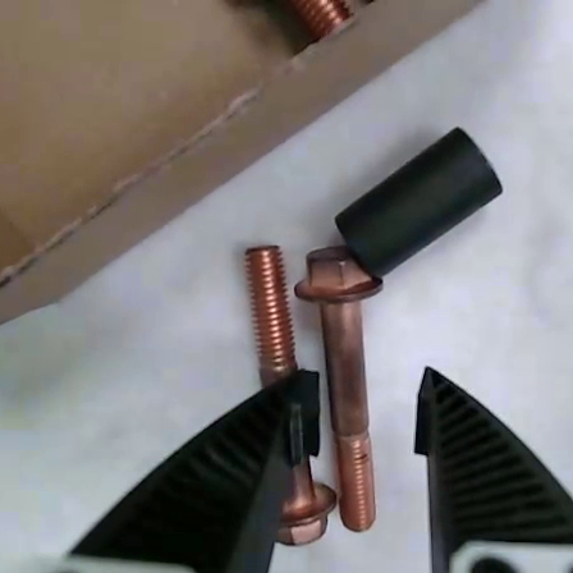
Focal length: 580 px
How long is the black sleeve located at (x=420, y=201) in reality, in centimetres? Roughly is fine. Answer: 4 cm.
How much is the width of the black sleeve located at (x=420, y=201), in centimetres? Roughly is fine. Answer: 2 cm.
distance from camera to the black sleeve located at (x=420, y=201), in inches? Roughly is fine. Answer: 5 in.
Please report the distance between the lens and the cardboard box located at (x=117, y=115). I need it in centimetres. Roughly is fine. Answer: 15 cm.
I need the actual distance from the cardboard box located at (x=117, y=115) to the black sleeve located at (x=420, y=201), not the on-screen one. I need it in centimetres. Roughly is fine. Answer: 8 cm.
